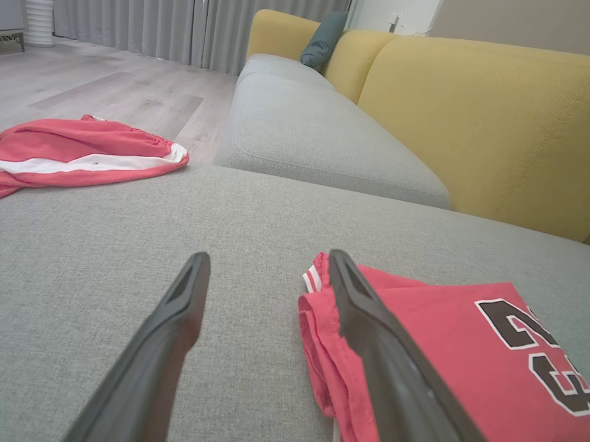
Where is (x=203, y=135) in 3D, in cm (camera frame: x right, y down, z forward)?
(-49.5, -46.3, 159.7)

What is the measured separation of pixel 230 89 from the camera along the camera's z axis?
2.744 meters

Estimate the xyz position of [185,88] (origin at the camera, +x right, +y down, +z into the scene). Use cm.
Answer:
(-89.1, -109.0, 241.1)

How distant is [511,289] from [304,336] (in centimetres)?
20.2

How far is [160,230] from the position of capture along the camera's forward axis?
275mm

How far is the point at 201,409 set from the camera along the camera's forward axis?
0.164 meters

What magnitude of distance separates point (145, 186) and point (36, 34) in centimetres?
333.7

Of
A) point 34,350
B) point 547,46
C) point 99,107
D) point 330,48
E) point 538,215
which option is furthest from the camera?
point 330,48

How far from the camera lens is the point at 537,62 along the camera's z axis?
0.688 metres

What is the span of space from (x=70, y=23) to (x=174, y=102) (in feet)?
7.659

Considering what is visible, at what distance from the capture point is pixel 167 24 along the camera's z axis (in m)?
3.156

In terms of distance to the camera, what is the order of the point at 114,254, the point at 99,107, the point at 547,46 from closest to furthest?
the point at 114,254 → the point at 547,46 → the point at 99,107

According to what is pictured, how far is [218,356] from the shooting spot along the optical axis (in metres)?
0.190

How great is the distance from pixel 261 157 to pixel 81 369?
0.520 meters

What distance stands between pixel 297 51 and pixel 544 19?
1900mm

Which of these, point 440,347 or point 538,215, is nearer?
point 440,347

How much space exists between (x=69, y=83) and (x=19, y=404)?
2.294 meters

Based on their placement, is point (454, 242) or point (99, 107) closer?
point (454, 242)

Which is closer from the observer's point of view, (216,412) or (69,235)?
(216,412)

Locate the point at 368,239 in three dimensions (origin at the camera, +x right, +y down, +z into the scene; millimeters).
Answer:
(83, 21, 352)

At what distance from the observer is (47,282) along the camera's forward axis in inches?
7.83

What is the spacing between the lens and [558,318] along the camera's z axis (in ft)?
1.045

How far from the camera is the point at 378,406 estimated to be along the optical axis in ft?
0.225
